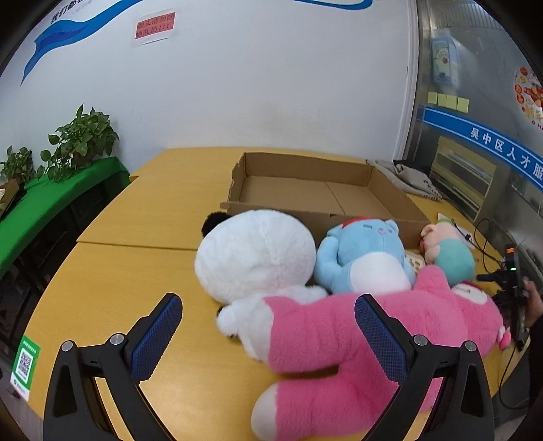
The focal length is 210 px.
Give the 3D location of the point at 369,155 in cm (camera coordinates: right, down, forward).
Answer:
(58.2, -45.9, 107.4)

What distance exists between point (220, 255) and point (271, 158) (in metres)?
0.476

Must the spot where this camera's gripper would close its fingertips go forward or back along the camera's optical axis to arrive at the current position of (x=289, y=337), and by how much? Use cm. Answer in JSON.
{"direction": "forward", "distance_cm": 3.6}

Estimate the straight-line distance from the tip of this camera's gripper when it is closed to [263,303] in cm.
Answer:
7.4

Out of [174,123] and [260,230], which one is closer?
[260,230]

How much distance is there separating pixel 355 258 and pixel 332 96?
969 mm

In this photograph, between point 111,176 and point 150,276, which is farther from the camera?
point 111,176

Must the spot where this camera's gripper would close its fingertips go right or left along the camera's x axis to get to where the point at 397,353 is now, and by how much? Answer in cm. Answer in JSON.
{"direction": "right", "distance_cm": 4.9}

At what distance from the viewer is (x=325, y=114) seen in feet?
3.071

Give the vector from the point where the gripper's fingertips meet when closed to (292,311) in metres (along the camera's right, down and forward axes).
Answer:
(0.021, 0.039, 0.057)

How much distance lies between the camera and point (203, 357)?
22.3 centimetres

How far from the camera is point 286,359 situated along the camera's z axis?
0.526ft

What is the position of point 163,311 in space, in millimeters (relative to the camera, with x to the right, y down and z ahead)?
(-52, 38, 87)

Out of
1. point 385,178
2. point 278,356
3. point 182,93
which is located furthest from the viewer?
point 182,93

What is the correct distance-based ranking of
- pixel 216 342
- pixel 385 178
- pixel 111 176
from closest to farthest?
1. pixel 216 342
2. pixel 385 178
3. pixel 111 176

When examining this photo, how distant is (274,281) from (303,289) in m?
0.044

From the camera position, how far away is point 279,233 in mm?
243

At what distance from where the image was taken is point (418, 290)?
0.631ft

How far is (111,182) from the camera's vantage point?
1040 mm

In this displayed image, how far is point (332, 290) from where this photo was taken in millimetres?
274

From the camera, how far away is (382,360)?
0.227ft

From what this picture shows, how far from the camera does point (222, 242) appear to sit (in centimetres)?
23.8

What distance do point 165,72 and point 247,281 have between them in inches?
44.51

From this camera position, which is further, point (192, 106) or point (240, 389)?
point (192, 106)

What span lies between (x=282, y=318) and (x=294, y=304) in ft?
0.072

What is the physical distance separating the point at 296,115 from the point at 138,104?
86.4 cm

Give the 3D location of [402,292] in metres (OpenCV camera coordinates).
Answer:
(0.148, 0.066, 0.194)
